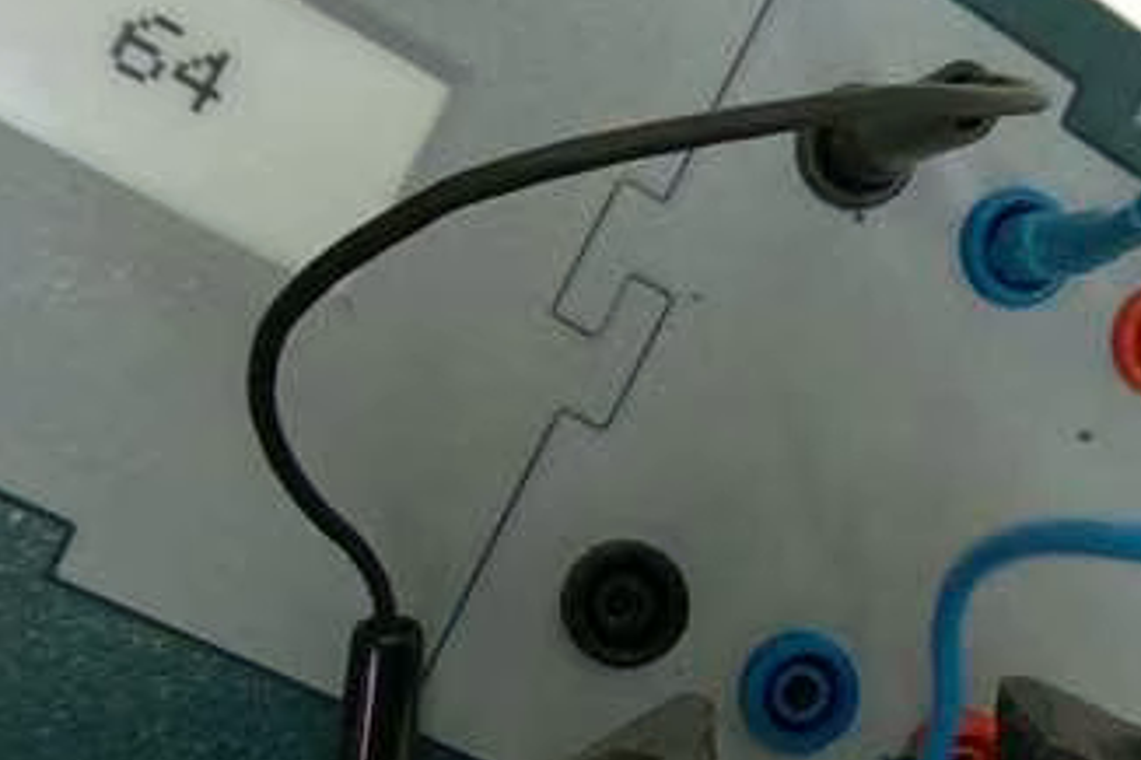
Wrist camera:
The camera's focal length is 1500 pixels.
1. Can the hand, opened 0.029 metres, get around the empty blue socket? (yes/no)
yes
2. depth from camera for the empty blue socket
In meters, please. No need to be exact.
0.17 metres
